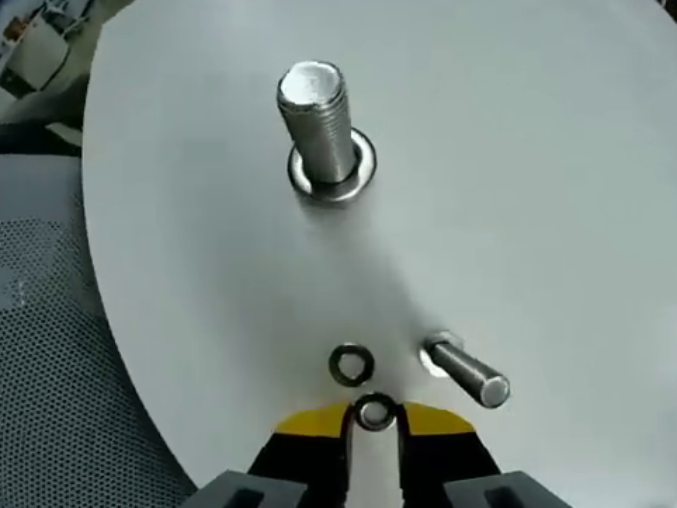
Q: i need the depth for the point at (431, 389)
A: Maybe 12 centimetres.
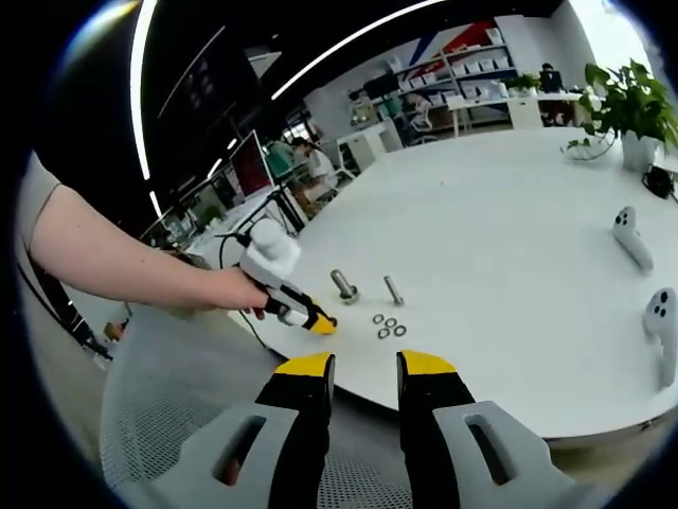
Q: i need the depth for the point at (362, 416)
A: Maybe 23 centimetres.
